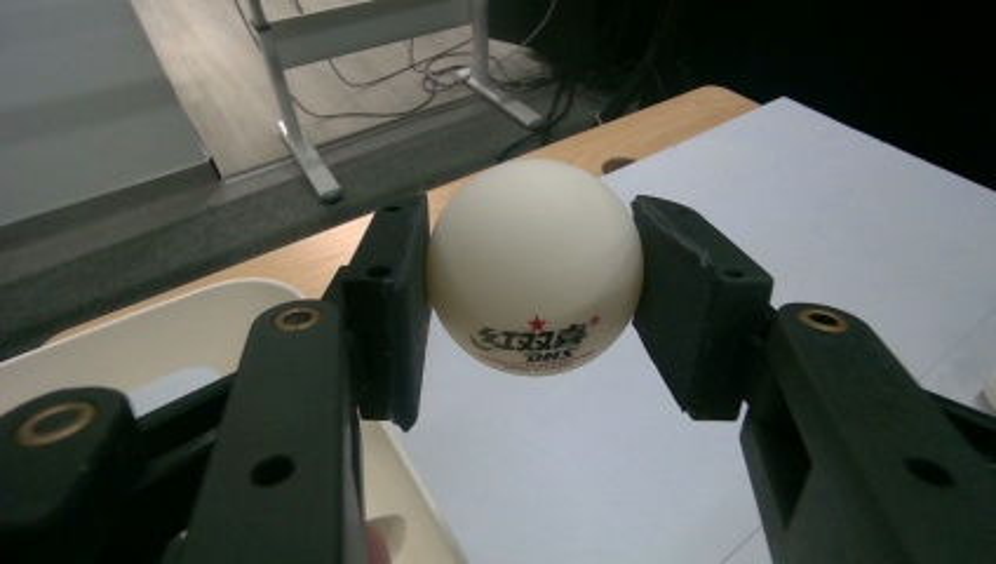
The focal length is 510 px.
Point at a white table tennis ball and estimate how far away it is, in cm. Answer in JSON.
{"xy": [534, 266], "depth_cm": 9.6}
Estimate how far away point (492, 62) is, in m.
2.249
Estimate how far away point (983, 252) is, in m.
0.436
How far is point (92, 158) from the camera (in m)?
1.405
